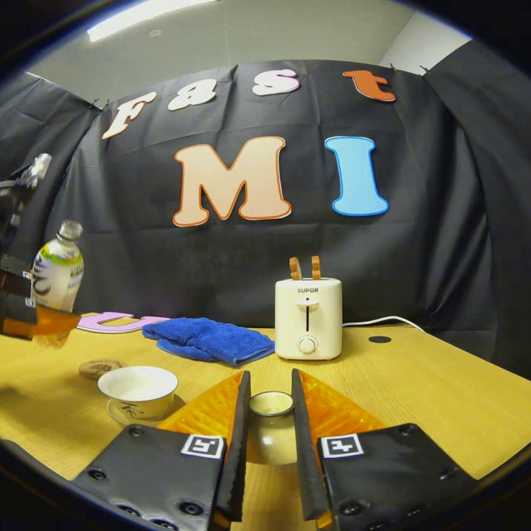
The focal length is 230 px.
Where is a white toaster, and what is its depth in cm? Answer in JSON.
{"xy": [307, 303], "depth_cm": 39.4}
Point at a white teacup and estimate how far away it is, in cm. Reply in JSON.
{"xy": [137, 388], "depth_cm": 20.0}
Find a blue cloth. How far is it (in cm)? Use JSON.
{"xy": [203, 340], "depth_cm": 46.2}
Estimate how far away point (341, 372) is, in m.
0.35
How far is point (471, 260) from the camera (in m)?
0.56
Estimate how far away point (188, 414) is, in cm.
8.2
